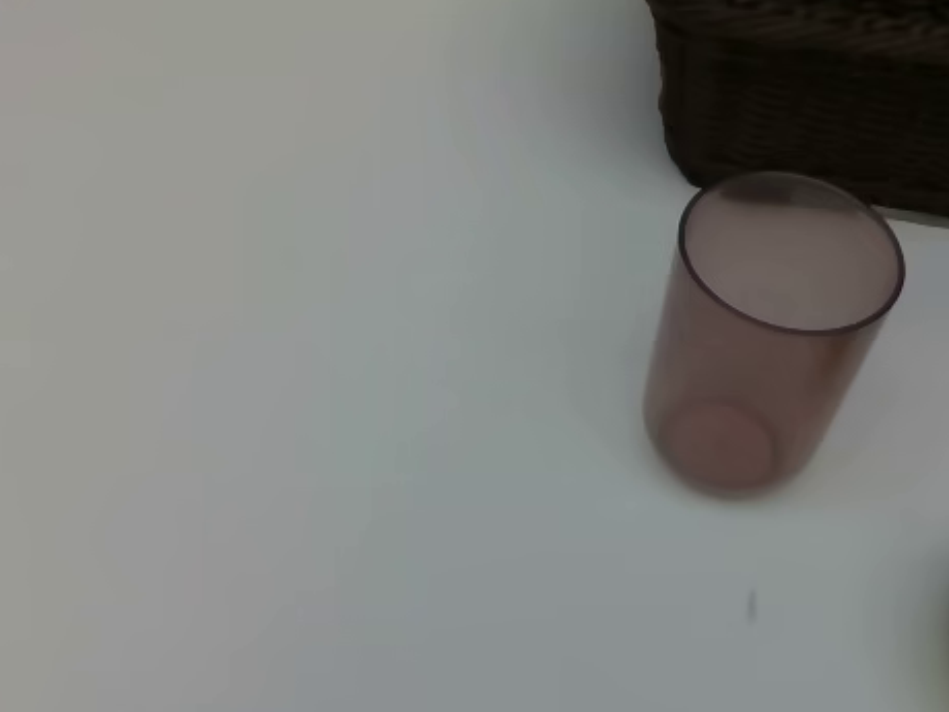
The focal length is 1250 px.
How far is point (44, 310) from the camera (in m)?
0.451
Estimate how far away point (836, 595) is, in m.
0.417
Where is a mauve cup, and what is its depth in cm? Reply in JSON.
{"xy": [787, 279], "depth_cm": 40.6}
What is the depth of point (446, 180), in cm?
51.4
